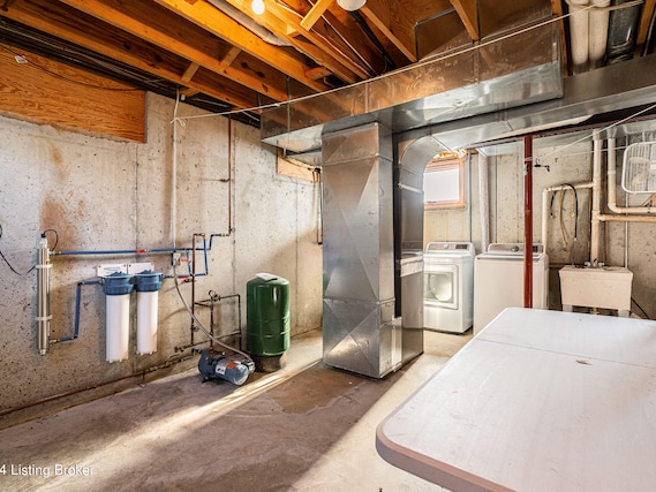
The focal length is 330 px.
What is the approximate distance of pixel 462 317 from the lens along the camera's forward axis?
421 centimetres

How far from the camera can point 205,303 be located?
3389 mm

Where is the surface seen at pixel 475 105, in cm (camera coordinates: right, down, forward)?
(117, -112, 259)

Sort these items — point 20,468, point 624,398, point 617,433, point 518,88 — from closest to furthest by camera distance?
point 617,433
point 624,398
point 20,468
point 518,88

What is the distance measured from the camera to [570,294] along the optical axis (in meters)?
3.64

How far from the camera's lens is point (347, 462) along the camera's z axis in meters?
1.89

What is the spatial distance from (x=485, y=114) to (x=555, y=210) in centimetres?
212

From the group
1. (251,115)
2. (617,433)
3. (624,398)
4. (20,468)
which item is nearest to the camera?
(617,433)

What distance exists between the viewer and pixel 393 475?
5.90 feet

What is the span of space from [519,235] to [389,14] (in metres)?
3.49

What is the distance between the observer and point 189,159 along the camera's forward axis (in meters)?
3.25

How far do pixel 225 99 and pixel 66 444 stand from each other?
9.58 ft

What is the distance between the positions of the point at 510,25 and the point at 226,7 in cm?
174

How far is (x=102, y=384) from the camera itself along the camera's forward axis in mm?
2705

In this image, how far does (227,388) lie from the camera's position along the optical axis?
9.30 feet

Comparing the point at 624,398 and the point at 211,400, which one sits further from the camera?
the point at 211,400

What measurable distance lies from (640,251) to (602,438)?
4.18 meters

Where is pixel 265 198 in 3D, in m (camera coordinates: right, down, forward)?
(-0.74, -0.57, 3.96)

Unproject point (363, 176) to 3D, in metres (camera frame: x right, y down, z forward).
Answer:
(0.33, -0.63, 3.00)

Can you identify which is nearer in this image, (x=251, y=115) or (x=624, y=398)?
(x=624, y=398)

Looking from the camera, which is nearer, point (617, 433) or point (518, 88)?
point (617, 433)

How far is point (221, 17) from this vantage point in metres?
2.12

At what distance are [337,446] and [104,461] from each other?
136 cm
